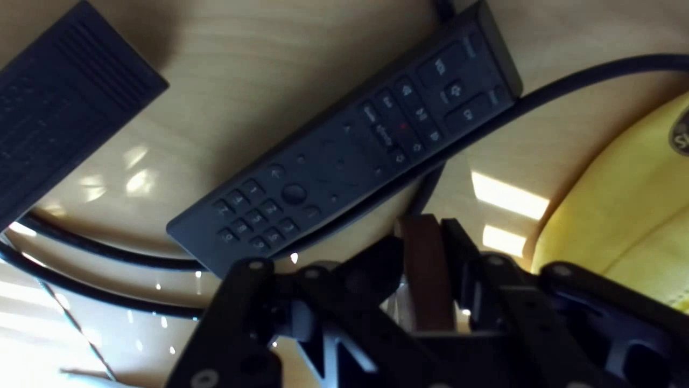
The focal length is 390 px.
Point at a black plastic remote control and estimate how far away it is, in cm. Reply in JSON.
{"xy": [450, 84], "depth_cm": 15.9}
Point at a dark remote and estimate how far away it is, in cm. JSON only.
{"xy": [79, 82], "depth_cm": 14.3}
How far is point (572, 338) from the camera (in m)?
0.086
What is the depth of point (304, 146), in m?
0.172
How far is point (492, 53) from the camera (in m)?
0.152
